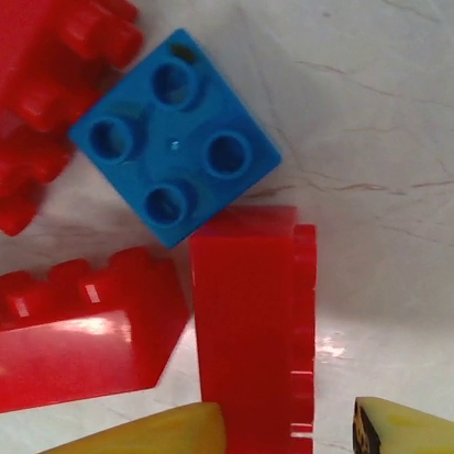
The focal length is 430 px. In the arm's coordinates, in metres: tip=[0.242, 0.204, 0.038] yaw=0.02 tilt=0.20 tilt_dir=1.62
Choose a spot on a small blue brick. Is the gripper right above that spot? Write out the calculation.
Small blue brick: pixel (170, 136)
Spot straight below the gripper: (284, 419)
Offset right in the picture: about -0.021 m
Offset up in the picture: about 0.059 m
Picture right, in the arm's axes = (cos(yaw), sin(yaw)) = (cos(0.02), sin(0.02)) = (1.000, 0.020)
Picture up, in the arm's axes = (-sin(yaw), cos(yaw)) = (-0.020, 1.000)
Move = offset right * picture right + offset up * picture up = -0.021 * (1.000, 0.020) + 0.059 * (-0.020, 1.000) = (-0.022, 0.059) m
New position = tip + move = (0.242, 0.204) + (-0.022, 0.059) = (0.220, 0.263) m
Distance to move = sqrt((-0.022)^2 + 0.059^2) = 0.063 m
Lined up (within 0.02 m)? 0.063 >= 0.02, so no
